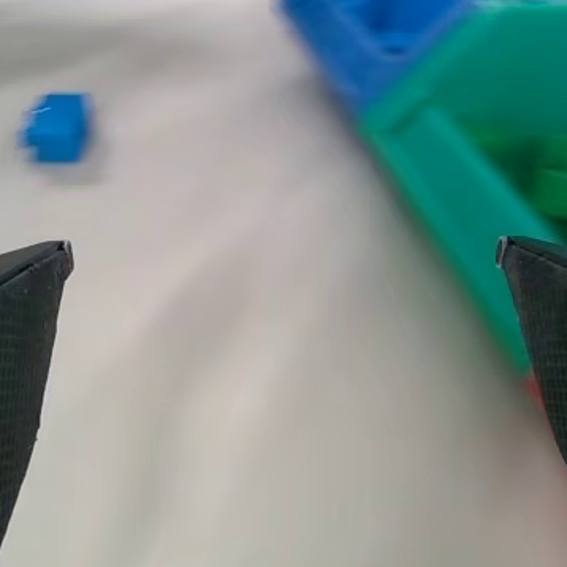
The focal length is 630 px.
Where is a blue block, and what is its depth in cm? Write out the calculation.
Pixel: (57, 125)
Endpoints: (55, 94), (55, 163)
Size in pixels = 163 - 94 = 69 px
Physical size ≈ 3.0 cm
Distance = focal length × physical size / size in pixels = 630 × 3.0 / 69 = 27.4 cm
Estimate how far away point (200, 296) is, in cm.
21.9
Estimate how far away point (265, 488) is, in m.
0.168
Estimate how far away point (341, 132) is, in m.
0.303
